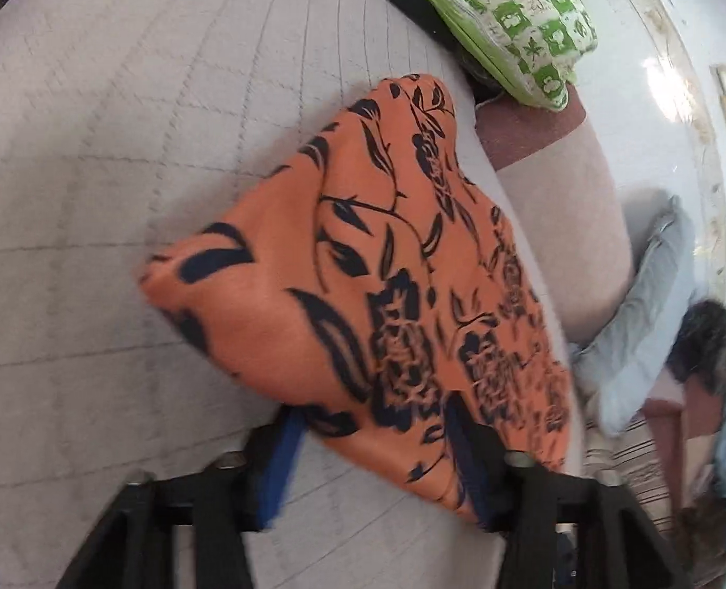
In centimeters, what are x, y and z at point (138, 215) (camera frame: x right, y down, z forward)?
(-7.6, -2.8, 8.8)

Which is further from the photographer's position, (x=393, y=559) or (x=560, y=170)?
(x=560, y=170)

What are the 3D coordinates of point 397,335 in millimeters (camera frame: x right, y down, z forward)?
(14, 17, 132)

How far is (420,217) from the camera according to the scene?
6.23 inches

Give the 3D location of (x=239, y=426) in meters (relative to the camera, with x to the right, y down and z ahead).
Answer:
(-0.043, 0.045, 0.099)

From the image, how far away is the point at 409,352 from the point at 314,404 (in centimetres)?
5.4

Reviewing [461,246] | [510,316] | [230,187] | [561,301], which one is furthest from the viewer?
[561,301]

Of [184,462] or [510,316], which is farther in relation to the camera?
[510,316]

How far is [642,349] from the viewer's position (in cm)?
45.5

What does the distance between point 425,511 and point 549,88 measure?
448 millimetres

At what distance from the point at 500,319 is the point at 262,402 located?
0.637 ft

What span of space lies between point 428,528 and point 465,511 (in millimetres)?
27

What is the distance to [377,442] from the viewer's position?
11.4 centimetres

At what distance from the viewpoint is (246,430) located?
0.330ft

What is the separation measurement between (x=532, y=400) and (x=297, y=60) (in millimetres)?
343

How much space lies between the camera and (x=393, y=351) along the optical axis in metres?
0.128

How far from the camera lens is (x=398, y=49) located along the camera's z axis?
27.8 cm

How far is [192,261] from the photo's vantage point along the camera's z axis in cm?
7.4

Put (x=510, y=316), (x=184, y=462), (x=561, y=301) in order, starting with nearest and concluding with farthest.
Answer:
(x=184, y=462)
(x=510, y=316)
(x=561, y=301)

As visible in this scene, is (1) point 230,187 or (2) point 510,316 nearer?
(1) point 230,187

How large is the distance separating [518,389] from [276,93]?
27.9 cm

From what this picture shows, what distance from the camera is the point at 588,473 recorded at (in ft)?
1.839

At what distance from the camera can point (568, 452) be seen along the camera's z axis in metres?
0.458
